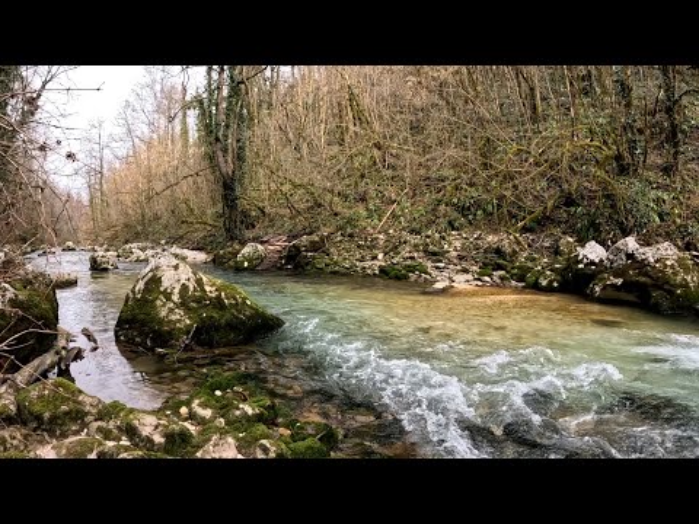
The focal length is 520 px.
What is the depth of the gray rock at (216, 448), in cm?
348.4
